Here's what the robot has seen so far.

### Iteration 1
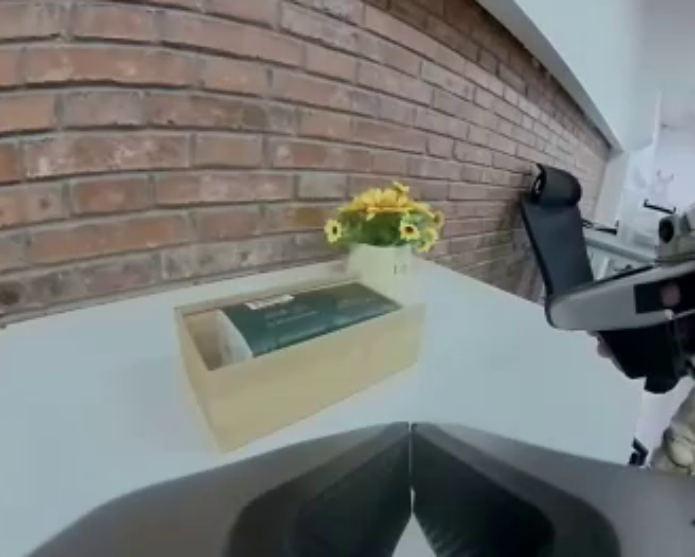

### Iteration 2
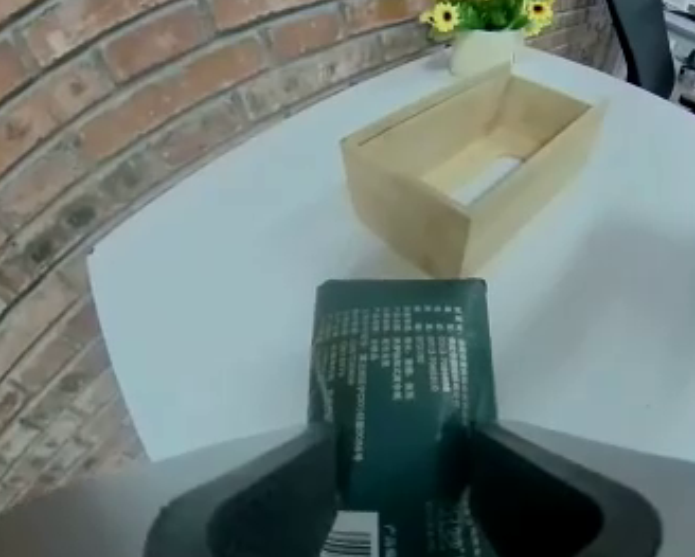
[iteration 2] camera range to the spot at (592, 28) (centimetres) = 81.0
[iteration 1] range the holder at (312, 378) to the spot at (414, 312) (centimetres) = 12.7
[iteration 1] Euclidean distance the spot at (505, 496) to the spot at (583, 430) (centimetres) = 30.1
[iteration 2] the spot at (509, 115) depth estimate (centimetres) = 30.6
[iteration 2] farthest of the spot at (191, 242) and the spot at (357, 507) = spot at (191, 242)
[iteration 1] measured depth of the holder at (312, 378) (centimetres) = 27.4
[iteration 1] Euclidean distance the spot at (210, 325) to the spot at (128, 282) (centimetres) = 25.3
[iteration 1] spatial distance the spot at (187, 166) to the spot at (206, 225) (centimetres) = 9.9
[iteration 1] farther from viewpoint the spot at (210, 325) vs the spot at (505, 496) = spot at (210, 325)
